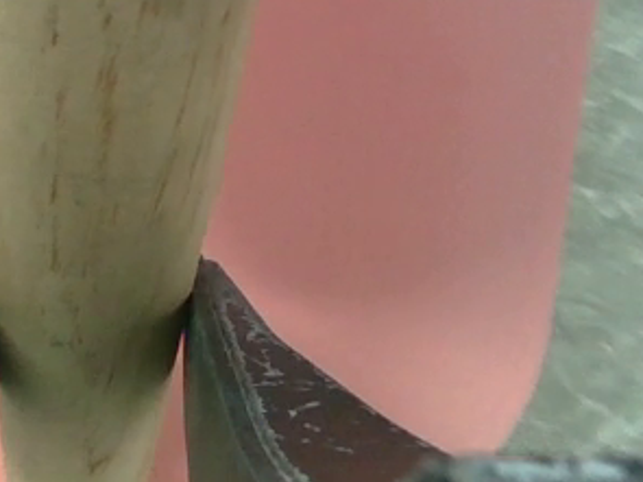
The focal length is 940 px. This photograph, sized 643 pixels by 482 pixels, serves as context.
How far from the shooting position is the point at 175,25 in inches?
3.14

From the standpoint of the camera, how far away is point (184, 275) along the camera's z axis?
0.117 metres

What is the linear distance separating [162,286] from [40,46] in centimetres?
4.4

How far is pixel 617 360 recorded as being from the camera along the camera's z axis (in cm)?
47.7

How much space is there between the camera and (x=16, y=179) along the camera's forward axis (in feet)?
0.304

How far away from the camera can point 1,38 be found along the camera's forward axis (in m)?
0.078

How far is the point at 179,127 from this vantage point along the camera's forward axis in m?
0.091

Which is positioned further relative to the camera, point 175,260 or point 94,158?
point 175,260

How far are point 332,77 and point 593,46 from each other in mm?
386

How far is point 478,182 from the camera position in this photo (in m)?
0.244

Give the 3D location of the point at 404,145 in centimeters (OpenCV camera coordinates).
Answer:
(2.0, -2.4, 24.5)

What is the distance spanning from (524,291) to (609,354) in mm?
265

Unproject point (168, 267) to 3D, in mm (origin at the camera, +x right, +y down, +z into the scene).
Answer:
(-18, 3, 112)

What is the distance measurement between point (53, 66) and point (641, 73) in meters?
0.561

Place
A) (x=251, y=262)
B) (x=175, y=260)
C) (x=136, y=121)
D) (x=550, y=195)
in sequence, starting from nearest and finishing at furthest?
1. (x=136, y=121)
2. (x=175, y=260)
3. (x=251, y=262)
4. (x=550, y=195)

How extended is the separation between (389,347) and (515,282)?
3.7cm

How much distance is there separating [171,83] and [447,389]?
0.141m

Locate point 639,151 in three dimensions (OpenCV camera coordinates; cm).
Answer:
(17.0, -5.1, 55.7)

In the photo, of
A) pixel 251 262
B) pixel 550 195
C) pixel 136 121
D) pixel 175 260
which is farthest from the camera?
pixel 550 195

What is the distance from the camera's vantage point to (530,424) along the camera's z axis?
17.65 inches

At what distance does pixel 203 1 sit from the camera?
0.079 metres

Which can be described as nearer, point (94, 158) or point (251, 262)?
point (94, 158)
